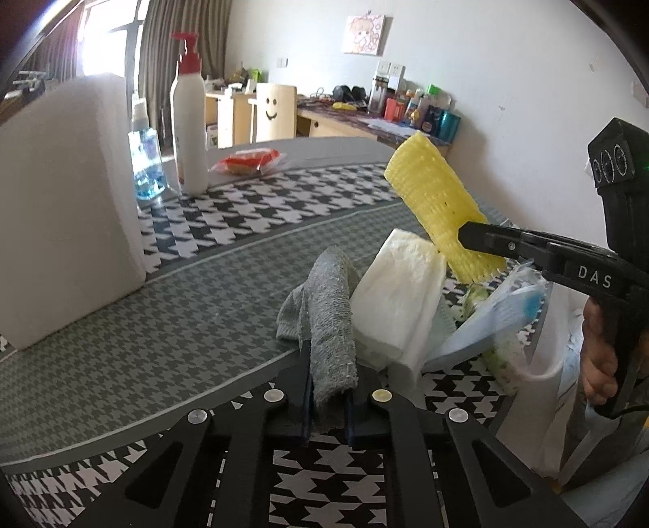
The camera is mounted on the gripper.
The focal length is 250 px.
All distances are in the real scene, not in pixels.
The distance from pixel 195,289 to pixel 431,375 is 0.17 m.
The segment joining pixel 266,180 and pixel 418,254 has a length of 0.23 m.
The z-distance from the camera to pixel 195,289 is 0.16 m.
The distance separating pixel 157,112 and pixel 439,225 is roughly 3.47 m.
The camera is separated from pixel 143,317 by 0.14 m.
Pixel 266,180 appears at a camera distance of 0.29 m.
